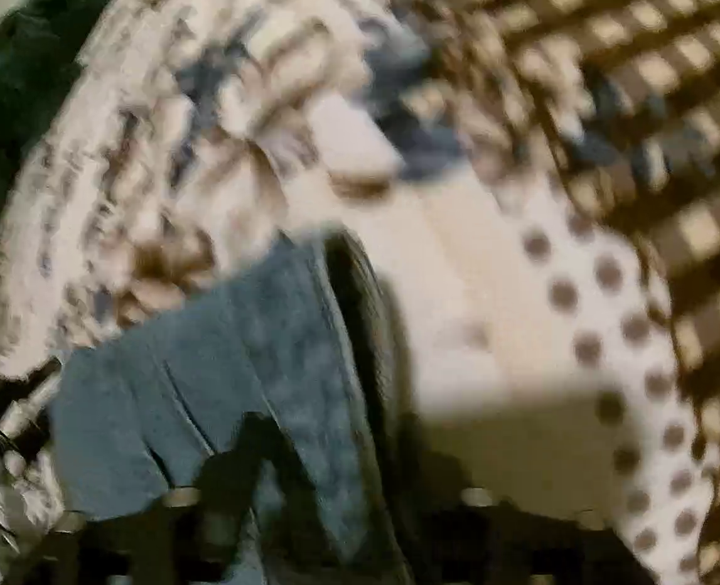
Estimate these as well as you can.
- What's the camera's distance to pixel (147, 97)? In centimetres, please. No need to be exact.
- 29 centimetres.
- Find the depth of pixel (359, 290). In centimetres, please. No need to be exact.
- 11 centimetres.
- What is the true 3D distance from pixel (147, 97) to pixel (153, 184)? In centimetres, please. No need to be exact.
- 12 centimetres.
